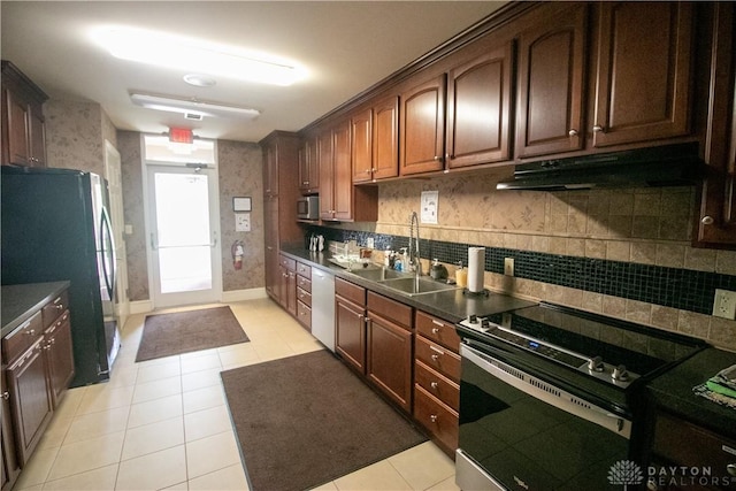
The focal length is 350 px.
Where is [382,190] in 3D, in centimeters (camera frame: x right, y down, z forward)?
(15, -56, 360)

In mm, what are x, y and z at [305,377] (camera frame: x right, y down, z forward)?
(-537, 1134, 3041)

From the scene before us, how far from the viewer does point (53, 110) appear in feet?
10.8

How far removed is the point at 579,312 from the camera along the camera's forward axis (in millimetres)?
1900

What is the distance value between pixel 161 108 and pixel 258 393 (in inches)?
107

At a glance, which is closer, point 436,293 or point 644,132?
point 644,132

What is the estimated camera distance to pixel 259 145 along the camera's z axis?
5.57 meters

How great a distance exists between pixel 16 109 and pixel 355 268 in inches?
116

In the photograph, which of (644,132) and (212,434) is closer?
(644,132)

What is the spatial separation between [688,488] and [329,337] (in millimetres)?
2732

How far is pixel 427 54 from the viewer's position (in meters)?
2.32

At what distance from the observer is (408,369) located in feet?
7.49

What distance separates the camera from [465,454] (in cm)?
178

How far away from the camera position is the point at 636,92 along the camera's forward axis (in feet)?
4.47

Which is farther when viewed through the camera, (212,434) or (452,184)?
(452,184)

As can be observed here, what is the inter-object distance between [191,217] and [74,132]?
2064mm

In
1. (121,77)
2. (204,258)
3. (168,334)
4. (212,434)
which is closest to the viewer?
(212,434)

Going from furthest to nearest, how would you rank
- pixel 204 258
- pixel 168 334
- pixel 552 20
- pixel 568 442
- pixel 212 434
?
pixel 204 258 > pixel 168 334 > pixel 212 434 > pixel 552 20 > pixel 568 442

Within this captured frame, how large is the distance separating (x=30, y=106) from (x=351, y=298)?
3.13 metres

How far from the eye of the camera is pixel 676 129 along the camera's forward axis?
4.12 ft

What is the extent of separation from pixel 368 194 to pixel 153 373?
256cm

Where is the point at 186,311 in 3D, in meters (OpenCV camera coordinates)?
(-2.56, 0.93, 5.02)

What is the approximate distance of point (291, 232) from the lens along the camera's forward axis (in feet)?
16.2
